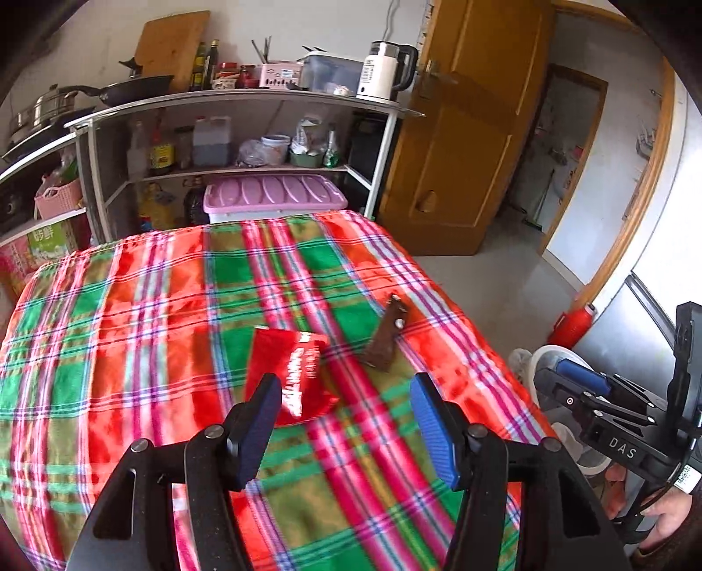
**Question:** Compute the depth of the plaid tablecloth near (131, 330) in camera coordinates. Give it in meters.
**Answer:** Approximately 0.191 m

**Question:** Find the distance between the brown wrapper near (388, 338) and the camera. Give it in meters.
**Answer:** Approximately 0.243 m

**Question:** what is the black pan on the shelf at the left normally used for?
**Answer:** it's normally used for cooking or frying food.

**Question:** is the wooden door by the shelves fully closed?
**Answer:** no, it's standing open.

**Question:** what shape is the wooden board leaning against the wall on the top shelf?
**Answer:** it's roughly rectangular.

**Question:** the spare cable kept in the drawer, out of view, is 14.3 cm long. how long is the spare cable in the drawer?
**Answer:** the spare cable is 14.3 cm long.

